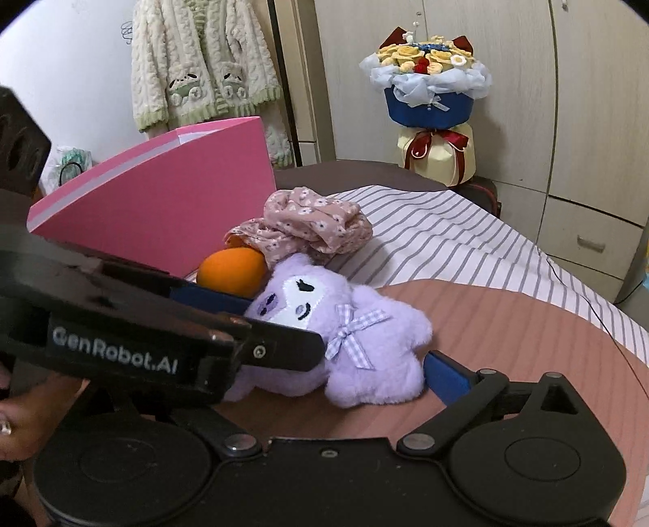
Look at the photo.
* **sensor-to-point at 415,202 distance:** 315 millimeters
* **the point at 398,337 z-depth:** 136 millimeters
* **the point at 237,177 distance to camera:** 255 millimeters
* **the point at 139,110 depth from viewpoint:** 716 millimeters
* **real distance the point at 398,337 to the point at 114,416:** 117 millimeters
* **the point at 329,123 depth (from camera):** 1103 millimeters
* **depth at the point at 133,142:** 1185 millimeters
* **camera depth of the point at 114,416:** 55 millimeters
